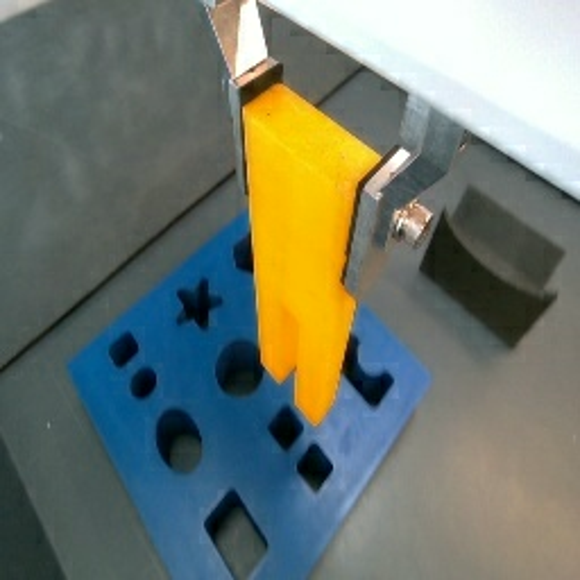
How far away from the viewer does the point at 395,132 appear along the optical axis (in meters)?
0.54

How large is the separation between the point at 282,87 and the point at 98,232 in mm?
323

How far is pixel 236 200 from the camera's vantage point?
0.46 meters

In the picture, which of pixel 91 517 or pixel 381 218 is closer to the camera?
pixel 381 218

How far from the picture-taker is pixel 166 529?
25.2 cm

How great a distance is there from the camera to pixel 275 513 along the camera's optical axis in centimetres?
25.9

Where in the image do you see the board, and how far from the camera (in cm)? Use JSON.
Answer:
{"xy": [241, 463], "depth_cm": 27.4}

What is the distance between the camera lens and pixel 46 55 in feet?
1.17

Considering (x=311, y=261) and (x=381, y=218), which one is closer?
(x=381, y=218)

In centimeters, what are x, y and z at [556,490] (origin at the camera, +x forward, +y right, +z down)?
(31.7, 24.6, 13.4)

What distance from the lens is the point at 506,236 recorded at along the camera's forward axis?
0.42 m

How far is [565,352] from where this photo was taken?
1.242 feet

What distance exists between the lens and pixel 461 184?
491mm

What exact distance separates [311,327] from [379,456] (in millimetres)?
150

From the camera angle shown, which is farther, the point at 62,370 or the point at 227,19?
the point at 62,370

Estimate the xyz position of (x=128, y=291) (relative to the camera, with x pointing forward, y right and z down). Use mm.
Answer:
(398, -175, -1)

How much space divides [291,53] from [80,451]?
1.530 feet

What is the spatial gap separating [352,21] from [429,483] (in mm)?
318
